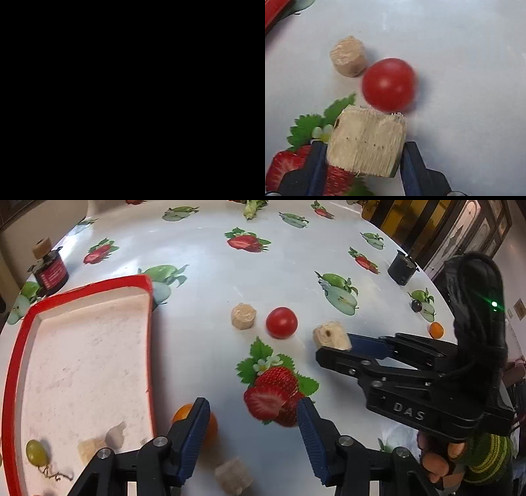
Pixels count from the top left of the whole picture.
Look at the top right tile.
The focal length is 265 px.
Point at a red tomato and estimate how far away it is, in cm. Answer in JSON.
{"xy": [388, 85], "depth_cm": 14.5}
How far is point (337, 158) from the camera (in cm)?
10.2
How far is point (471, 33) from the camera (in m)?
0.18
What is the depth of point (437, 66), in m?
0.17
